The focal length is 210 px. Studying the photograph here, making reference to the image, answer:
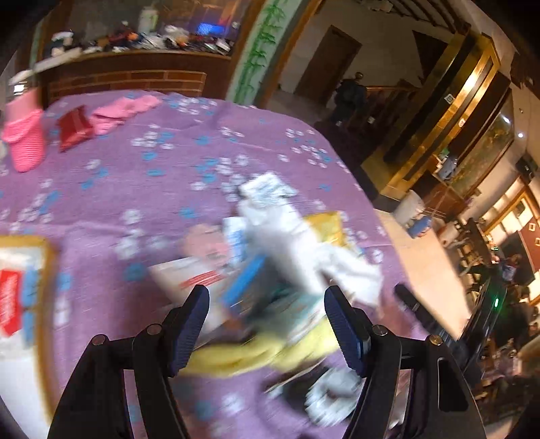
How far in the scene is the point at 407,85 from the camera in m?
2.90

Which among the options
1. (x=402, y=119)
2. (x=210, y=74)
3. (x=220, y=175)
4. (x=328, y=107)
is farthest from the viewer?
(x=328, y=107)

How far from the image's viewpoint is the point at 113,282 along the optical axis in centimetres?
16.8

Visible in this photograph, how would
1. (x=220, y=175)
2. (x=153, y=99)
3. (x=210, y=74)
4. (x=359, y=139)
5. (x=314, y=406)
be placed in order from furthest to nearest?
(x=359, y=139) → (x=210, y=74) → (x=153, y=99) → (x=220, y=175) → (x=314, y=406)

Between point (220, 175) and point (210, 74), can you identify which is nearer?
point (220, 175)

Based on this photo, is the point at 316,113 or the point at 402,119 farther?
the point at 316,113

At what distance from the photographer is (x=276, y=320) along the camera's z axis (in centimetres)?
16.8

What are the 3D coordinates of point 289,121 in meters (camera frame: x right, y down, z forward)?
(0.070, -0.347, 0.575)

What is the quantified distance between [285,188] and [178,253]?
0.648 feet

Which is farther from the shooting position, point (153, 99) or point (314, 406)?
point (153, 99)

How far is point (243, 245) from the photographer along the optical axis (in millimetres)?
240

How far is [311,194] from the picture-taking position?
386 mm

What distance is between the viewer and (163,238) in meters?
0.22

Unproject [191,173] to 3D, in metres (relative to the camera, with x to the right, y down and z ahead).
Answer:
(-0.119, -0.095, 0.303)

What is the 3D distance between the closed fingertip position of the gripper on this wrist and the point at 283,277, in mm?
78

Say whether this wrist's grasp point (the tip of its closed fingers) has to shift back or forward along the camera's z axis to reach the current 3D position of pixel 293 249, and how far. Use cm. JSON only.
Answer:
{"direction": "forward", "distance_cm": 7.7}

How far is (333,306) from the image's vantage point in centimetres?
9.1

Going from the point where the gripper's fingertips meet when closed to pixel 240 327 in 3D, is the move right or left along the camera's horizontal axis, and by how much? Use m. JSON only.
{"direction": "left", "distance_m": 0.023}

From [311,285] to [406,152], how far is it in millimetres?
2083

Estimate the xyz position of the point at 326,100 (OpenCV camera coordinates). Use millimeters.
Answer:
(1368, -3023, 3868)

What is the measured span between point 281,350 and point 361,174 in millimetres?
2320

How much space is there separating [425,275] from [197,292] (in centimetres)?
237.3

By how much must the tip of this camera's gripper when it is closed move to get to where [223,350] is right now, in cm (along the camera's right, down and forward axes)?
(-3.8, 6.9, 2.9)

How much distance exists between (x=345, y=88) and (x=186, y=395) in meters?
3.28

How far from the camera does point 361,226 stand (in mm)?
385

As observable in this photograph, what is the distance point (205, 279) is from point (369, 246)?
0.30m

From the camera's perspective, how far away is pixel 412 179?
70.73 inches
